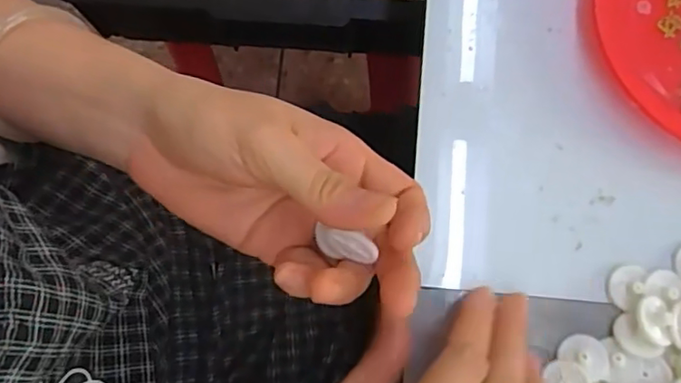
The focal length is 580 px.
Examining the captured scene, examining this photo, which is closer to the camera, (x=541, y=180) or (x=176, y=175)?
(x=176, y=175)

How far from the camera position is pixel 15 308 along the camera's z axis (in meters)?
0.192

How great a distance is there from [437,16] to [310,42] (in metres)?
0.144

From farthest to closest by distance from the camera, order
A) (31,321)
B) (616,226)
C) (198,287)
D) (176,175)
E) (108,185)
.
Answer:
(198,287)
(108,185)
(616,226)
(176,175)
(31,321)

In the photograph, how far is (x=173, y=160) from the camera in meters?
0.238

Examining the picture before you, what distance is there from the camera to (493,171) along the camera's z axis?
28.9cm

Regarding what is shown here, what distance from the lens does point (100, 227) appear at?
30.7cm

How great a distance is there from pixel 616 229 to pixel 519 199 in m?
0.048

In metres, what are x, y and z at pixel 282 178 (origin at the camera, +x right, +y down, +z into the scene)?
(-0.022, -0.005, 0.219)

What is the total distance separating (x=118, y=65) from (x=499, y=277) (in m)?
0.199

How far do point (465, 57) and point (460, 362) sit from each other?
0.514ft

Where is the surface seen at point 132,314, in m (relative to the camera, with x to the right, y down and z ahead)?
(-0.110, 0.065, 0.311)

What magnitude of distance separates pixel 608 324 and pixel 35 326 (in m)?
0.239

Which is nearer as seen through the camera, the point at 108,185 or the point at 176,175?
the point at 176,175

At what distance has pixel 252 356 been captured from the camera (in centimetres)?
38.9

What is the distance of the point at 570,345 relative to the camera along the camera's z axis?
26.6 cm

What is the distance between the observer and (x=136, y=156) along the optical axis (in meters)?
0.251

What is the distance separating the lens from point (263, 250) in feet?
0.848

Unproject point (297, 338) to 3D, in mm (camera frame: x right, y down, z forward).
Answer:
(-28, 95, 378)

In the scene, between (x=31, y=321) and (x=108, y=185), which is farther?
(x=108, y=185)

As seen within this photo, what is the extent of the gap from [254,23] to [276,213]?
0.679ft

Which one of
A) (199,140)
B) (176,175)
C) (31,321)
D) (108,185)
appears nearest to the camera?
(31,321)

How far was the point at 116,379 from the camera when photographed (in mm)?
289
